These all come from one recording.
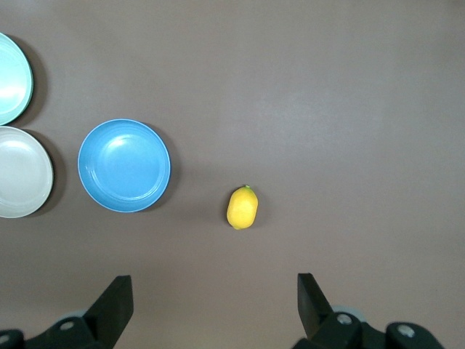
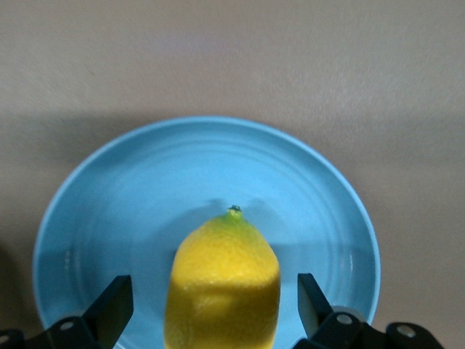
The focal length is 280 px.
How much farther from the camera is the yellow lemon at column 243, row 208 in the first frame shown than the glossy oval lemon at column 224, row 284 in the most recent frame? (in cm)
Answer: 42.1 cm
